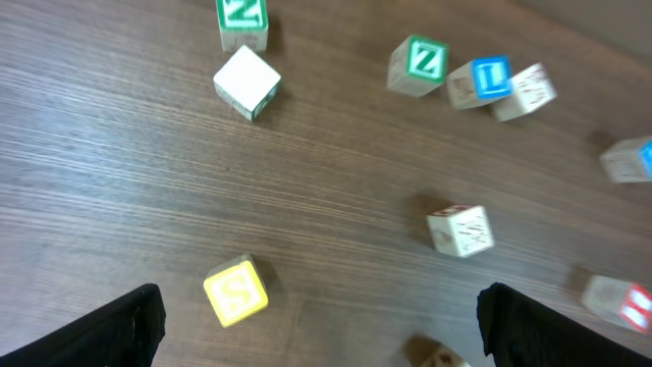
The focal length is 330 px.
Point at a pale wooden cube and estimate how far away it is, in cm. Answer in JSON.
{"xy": [460, 229], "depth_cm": 23.0}
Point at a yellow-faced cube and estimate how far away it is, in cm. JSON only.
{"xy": [234, 286], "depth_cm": 19.5}
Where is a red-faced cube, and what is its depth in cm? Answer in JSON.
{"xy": [616, 299], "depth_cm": 26.4}
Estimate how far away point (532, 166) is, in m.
0.284
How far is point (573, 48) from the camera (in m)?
0.301
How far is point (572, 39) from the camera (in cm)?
30.1
